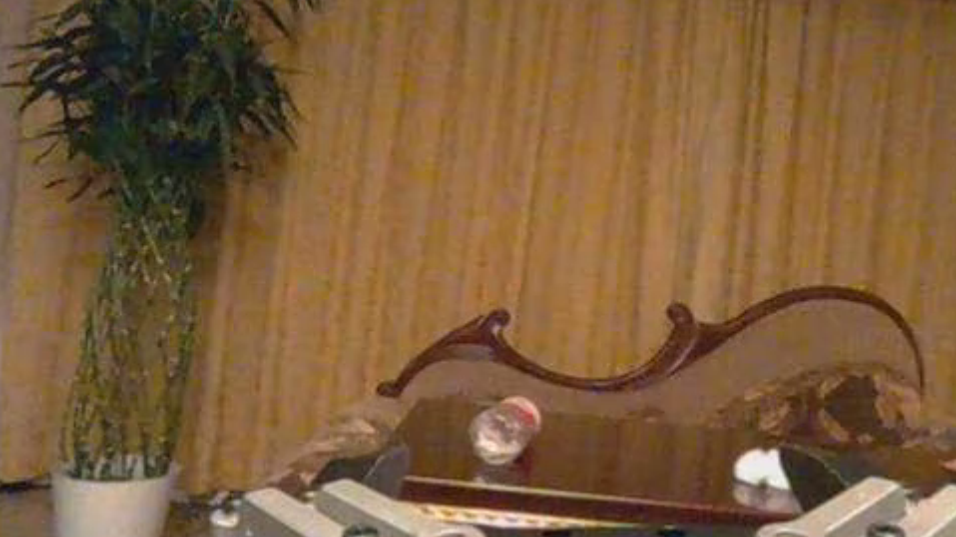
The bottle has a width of nine centimetres.
